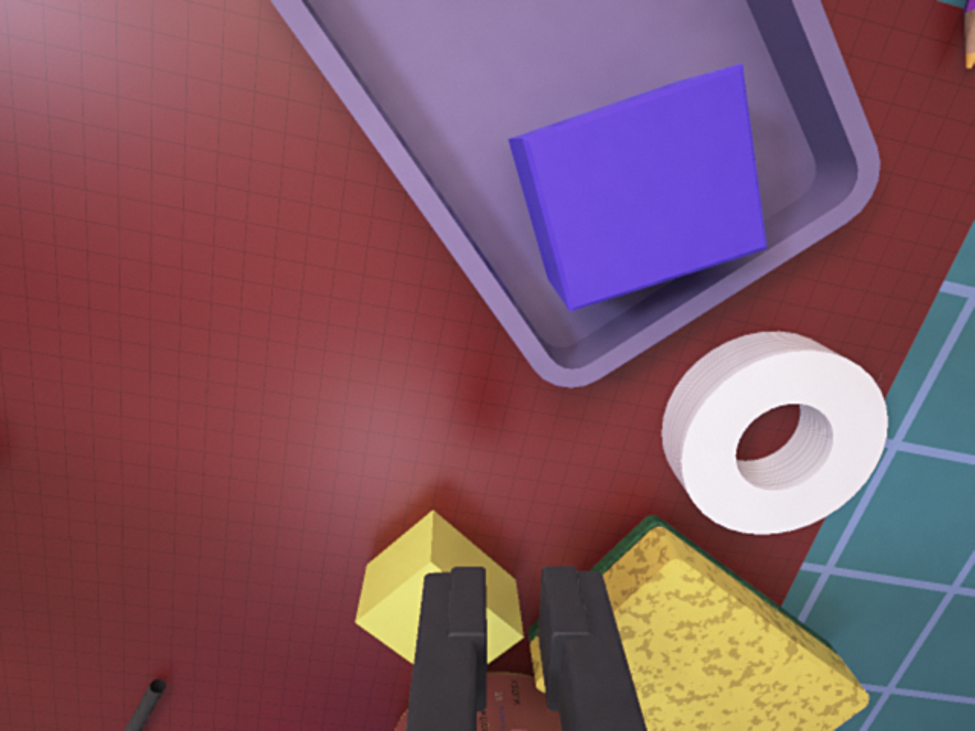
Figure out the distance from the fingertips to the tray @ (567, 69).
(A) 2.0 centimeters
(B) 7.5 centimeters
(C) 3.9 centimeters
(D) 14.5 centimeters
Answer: (D) 14.5 centimeters
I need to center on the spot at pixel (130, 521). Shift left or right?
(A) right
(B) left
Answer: (B) left
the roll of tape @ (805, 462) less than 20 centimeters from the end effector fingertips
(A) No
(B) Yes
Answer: (B) Yes
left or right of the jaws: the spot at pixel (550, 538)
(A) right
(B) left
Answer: (A) right
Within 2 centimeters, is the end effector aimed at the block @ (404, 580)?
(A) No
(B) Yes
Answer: (A) No
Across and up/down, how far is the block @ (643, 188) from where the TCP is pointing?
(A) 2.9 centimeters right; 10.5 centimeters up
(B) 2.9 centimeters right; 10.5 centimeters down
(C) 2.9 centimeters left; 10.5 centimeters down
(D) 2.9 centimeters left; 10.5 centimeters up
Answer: (A) 2.9 centimeters right; 10.5 centimeters up
